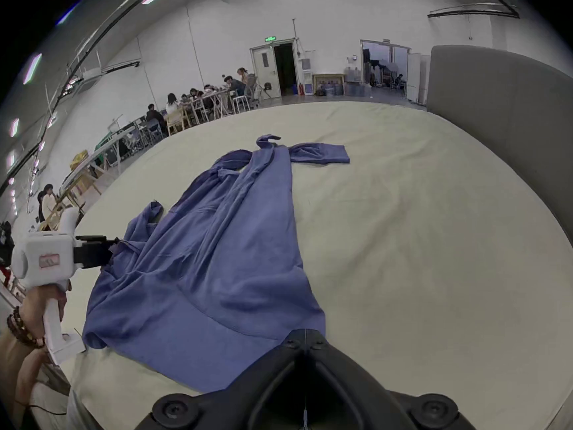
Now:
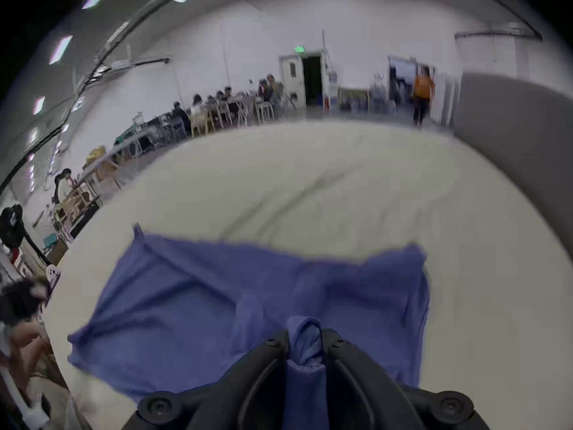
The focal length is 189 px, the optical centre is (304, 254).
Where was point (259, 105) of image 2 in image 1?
[233, 99]
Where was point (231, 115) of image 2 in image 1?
[207, 111]
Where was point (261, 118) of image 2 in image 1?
[236, 111]
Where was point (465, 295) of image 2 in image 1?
[439, 224]
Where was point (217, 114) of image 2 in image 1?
[192, 111]
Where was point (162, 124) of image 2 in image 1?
[138, 128]
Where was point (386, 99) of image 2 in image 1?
[361, 82]
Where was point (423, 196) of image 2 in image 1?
[392, 153]
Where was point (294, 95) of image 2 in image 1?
[268, 85]
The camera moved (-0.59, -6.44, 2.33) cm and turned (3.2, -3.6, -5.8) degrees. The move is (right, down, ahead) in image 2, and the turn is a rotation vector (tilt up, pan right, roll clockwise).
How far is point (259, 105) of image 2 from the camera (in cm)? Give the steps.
Match in image 1: (233, 99)
Lens distortion: too large to triangulate
Estimated depth ≈ 380.1 cm
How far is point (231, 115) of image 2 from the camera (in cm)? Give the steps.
Match in image 1: (207, 111)
Lens distortion: too large to triangulate
Estimated depth ≈ 415.8 cm
